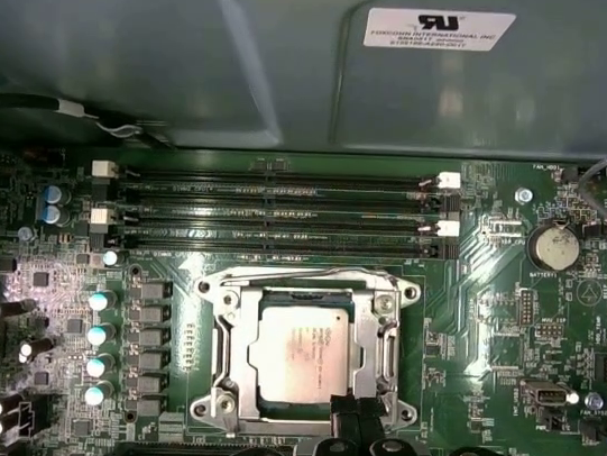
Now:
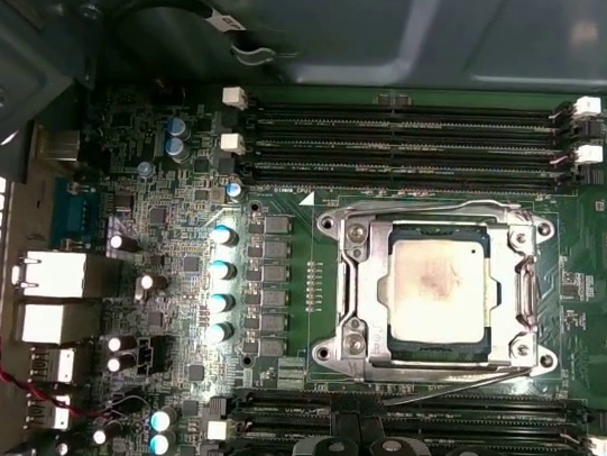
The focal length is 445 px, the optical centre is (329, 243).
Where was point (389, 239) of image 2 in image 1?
[260, 306]
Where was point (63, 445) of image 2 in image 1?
out of view
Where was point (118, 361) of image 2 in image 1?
[1, 423]
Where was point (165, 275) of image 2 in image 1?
[49, 337]
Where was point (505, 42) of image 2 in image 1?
[358, 127]
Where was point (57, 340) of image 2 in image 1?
out of view
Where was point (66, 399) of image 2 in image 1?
out of view
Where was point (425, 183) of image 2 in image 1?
[299, 248]
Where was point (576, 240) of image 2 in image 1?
[441, 302]
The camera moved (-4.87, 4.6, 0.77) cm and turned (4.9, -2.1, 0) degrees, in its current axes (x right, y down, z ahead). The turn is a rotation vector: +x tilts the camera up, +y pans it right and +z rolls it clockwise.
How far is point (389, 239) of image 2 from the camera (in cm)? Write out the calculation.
In image 1: (260, 306)
Lens distortion: small
Corrected for the turn = (260, 306) rotated by (-4.9, 2.1, 0) degrees = (276, 345)
Shift in x = 276 − 389 = -113 px
Pixels from centre = 276 − 329 = -53 px
Depth = (focal length × move right − pixels from centre × move ahead) / shift = (445 × (-4.87) − (-53) × 0.77) / (-113) = (-2167.15 − (-40.81)) / (-113) = -2126.34 / (-113) = 18.8 cm
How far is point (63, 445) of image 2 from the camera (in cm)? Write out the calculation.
In image 1: out of view, so can't triangulate
Depth ≈ 17.4 cm
